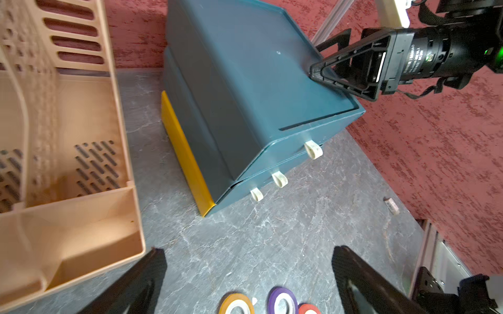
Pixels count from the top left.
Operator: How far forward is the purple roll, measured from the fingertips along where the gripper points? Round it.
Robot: 10 centimetres
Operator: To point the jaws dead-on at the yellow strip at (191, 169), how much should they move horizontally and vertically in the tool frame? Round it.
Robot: 9 centimetres to the left, then 6 centimetres down
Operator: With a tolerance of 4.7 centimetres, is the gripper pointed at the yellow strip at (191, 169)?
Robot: No
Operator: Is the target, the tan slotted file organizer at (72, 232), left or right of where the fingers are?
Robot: Left
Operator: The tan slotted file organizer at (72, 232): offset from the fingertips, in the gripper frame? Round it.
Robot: 22 centimetres to the left, then 9 centimetres down, then 9 centimetres forward
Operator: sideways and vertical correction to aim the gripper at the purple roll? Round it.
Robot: 5 centimetres to the right, then 23 centimetres down
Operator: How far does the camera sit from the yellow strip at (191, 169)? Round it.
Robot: 28 centimetres
